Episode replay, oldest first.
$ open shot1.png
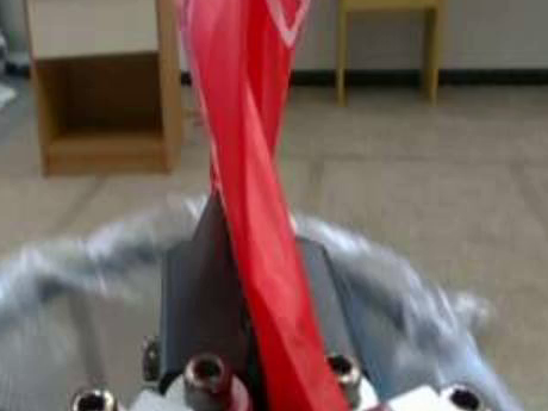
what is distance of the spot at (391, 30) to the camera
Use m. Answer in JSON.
{"answer_m": 2.31}

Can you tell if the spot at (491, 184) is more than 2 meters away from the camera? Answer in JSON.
{"answer": false}

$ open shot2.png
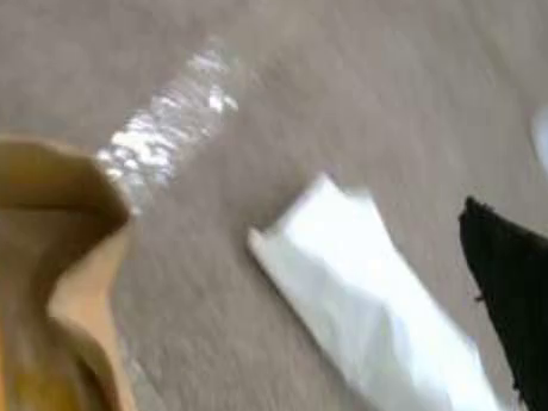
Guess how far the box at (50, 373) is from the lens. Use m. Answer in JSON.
{"answer_m": 0.26}

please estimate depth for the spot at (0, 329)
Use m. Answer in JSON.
{"answer_m": 0.25}

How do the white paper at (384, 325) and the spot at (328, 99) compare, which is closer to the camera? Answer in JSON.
{"answer": "white paper at (384, 325)"}

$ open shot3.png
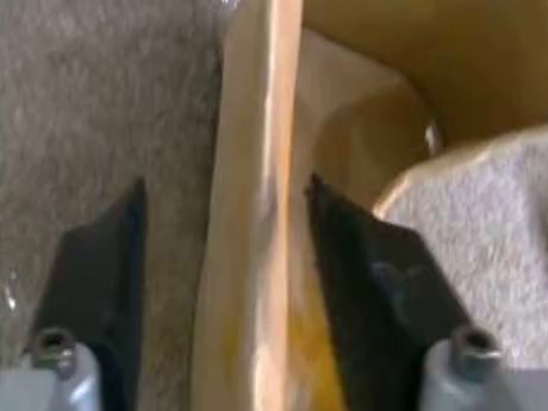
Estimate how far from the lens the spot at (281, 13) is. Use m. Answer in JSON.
{"answer_m": 0.12}

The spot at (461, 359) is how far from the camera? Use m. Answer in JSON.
{"answer_m": 0.08}

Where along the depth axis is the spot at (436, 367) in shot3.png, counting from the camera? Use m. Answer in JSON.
{"answer_m": 0.09}

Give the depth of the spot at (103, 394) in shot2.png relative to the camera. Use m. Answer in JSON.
{"answer_m": 0.27}

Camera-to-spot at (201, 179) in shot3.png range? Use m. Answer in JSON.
{"answer_m": 0.15}

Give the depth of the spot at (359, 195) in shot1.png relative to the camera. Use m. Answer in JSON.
{"answer_m": 1.52}

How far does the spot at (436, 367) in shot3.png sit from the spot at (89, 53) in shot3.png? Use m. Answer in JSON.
{"answer_m": 0.09}

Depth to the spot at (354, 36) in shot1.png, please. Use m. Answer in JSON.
{"answer_m": 2.33}

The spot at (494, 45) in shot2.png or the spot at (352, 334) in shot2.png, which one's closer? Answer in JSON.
{"answer": "spot at (352, 334) in shot2.png"}

